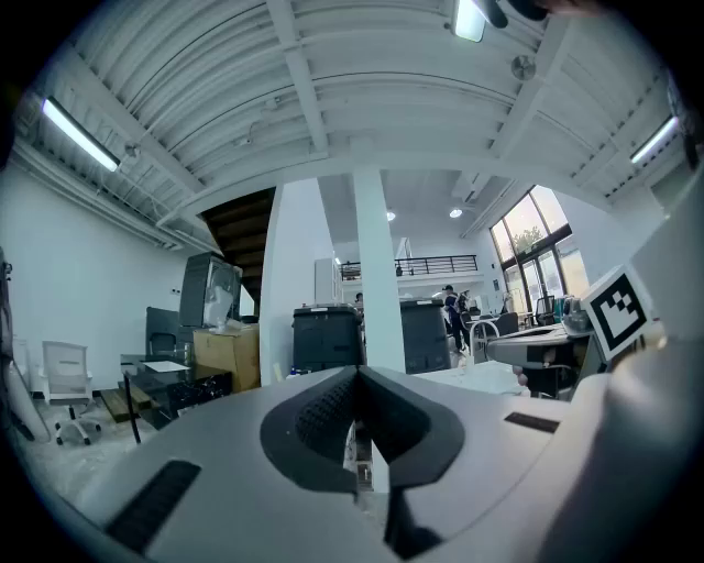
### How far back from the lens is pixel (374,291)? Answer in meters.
about 0.98 m

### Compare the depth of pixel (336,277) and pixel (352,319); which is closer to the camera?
pixel (352,319)

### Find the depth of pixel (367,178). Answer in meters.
about 1.20 m

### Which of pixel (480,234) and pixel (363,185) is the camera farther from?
pixel (480,234)

